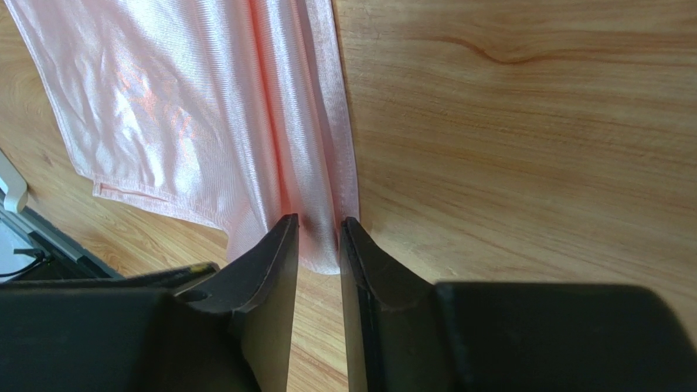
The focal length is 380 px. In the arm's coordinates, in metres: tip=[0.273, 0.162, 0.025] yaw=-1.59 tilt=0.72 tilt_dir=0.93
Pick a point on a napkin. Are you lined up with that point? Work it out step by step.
Napkin: pixel (186, 102)
Spot straight below the gripper: (329, 213)
Offset right in the picture ≈ -0.091 m
Offset up in the picture ≈ 0.031 m
Picture right, in the arm's axes = (cos(yaw), sin(yaw)) = (cos(-1.59), sin(-1.59)) = (-0.019, -1.000)
Picture up, in the arm's axes = (-sin(yaw), cos(yaw)) = (1.000, -0.019)
Move = offset right × picture right + offset up × picture up = -0.091 × (-0.019, -1.000) + 0.031 × (1.000, -0.019) = (0.033, 0.090) m
New position = tip + move = (0.273, 0.162) + (0.033, 0.090) = (0.306, 0.252) m
Distance to move = √(0.033² + 0.090²) = 0.096 m
Lined up (within 0.02 m)? 0.096 ≥ 0.02, so no
